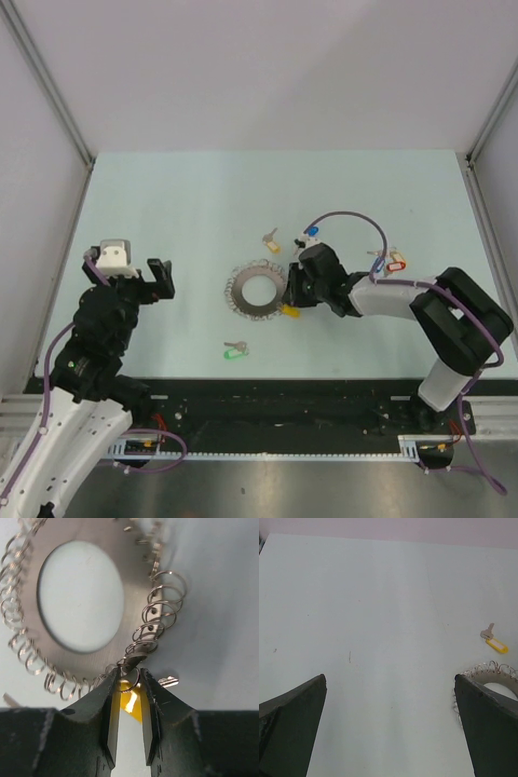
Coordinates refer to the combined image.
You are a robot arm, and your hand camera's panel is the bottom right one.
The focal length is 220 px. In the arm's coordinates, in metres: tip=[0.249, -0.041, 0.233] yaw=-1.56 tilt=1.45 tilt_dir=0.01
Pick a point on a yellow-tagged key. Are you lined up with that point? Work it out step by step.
Yellow-tagged key: pixel (494, 642)
Spot straight below the gripper: (380, 746)
Gap right in the picture ≈ 0.233 m
Gap up in the picture ≈ 0.204 m
Picture right, in the arm's axes = (cos(yaw), sin(yaw)) = (cos(-1.56), sin(-1.56)) = (0.011, -1.000)
Picture up, in the arm's axes = (-sin(yaw), cos(yaw)) = (1.000, 0.011)
Move = gap right × picture right + gap up × picture up = 0.233 × (0.011, -1.000) + 0.204 × (1.000, 0.011) = (0.207, -0.231) m
Goal = tip + move = (0.249, -0.041) + (0.207, -0.231) = (0.456, -0.272) m
Length of the move = √(0.207² + (-0.231)²) = 0.310 m
Lined up (within 0.02 m)? 0.310 ≥ 0.02, so no
